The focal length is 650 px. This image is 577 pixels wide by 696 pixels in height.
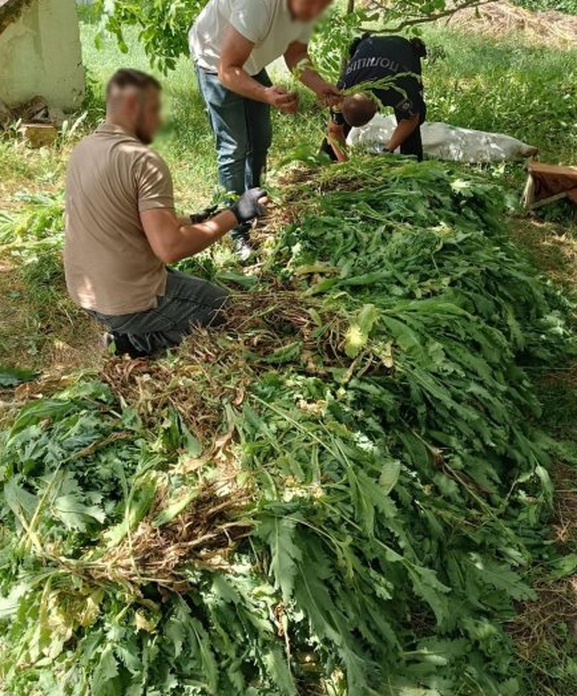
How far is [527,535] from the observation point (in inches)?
110

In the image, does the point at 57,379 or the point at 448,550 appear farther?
the point at 57,379

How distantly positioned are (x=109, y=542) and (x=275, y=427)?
2.40 feet

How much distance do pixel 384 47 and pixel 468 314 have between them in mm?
2518

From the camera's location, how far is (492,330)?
3140 mm

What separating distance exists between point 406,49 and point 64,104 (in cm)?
386

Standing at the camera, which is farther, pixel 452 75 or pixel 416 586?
pixel 452 75

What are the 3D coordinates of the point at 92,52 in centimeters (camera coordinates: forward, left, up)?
(926, 283, 427)

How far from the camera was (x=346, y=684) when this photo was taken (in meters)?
2.05

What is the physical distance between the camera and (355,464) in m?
2.40

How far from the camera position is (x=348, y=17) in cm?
538

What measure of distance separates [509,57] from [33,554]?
942 centimetres

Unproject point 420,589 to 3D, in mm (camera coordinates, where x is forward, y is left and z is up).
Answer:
(2215, -442, -807)

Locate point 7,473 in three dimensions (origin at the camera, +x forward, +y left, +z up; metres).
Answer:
(2.43, 1.05, -0.47)

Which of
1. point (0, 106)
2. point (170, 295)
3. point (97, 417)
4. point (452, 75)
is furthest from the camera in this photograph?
point (452, 75)

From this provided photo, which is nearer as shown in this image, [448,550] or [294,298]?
[448,550]

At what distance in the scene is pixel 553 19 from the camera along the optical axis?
11536 mm

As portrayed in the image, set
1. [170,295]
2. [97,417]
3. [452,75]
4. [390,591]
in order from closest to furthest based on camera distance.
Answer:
[390,591] → [97,417] → [170,295] → [452,75]

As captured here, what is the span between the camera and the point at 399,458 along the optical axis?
263 centimetres

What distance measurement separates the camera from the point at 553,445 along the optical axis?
320 cm

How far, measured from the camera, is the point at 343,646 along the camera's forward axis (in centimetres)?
200

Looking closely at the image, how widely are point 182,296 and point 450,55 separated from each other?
777 centimetres

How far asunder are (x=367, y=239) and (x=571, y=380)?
1407mm
